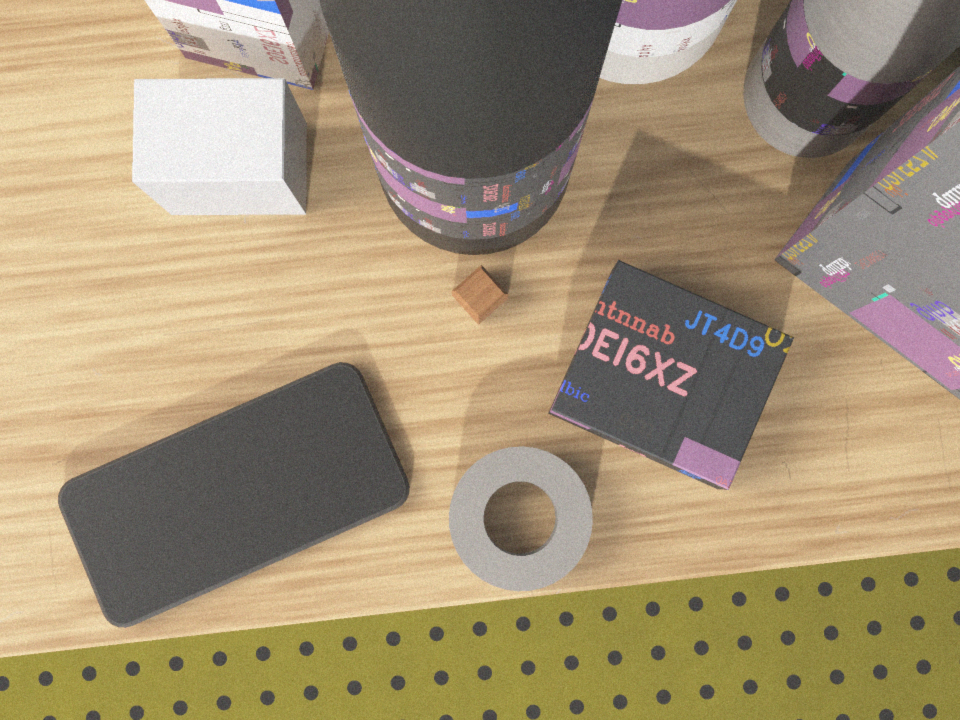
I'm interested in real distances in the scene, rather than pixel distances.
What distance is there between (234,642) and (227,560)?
2.877 feet

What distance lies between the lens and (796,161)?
1.997 feet

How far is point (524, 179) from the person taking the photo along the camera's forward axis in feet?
1.540

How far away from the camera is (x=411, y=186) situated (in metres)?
0.491

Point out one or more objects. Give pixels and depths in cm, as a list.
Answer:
- block [479,294]: 58.6 cm
- box [220,146]: 53.8 cm

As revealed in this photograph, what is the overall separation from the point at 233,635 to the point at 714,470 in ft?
3.151

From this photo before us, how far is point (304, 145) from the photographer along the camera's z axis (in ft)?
1.973

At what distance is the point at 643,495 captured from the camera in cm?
59.5

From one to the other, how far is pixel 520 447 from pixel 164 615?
6.86 inches

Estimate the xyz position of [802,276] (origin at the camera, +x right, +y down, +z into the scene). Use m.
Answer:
(0.144, -0.037, 0.596)

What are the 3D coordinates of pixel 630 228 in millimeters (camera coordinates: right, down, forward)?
(68, -60, 606)

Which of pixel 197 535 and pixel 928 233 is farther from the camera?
pixel 197 535

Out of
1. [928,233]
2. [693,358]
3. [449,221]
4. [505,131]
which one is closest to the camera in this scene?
[505,131]

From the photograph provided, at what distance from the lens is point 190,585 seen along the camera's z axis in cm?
58.4

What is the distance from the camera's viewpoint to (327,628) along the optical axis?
4.671 feet

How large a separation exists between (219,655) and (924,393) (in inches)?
39.18

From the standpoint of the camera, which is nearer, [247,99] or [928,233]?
[928,233]

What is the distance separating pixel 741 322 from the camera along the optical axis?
57.3cm
